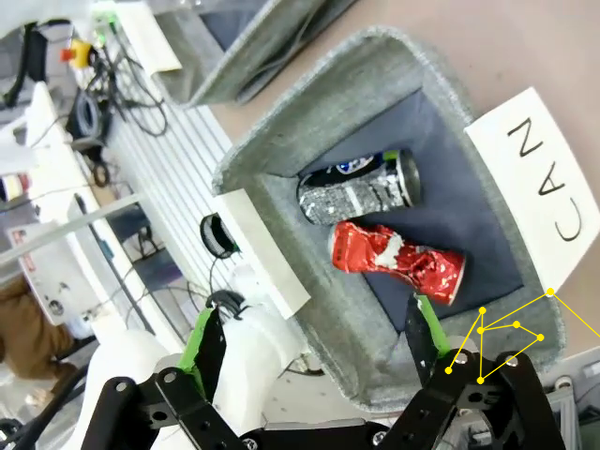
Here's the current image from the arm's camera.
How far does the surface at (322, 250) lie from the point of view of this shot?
312 mm

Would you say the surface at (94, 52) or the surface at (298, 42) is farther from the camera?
the surface at (94, 52)

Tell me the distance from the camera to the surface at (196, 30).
301 mm

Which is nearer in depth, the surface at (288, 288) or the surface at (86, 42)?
the surface at (288, 288)

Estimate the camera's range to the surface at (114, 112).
592 mm

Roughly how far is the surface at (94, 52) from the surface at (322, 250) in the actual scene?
617 mm

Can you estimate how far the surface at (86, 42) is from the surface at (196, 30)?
416 mm

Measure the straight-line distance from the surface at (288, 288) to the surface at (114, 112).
556 mm

